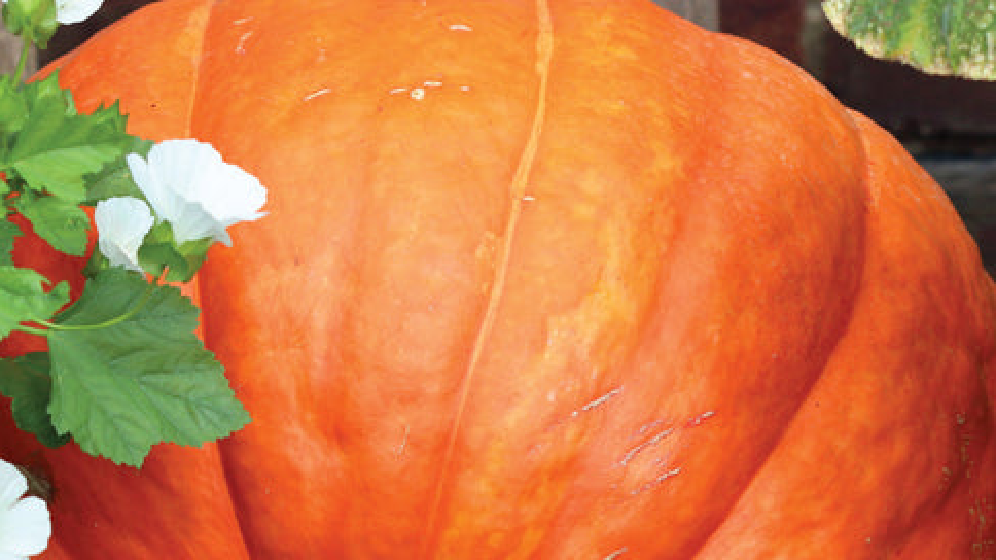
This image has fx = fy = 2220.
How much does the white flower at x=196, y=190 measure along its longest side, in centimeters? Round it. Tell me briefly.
It measures roughly 6 centimetres.
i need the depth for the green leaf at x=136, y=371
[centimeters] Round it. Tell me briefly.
Looks like 90 centimetres.
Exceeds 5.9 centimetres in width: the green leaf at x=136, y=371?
yep
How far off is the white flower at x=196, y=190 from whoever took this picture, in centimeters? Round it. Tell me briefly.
Depth: 89 centimetres.
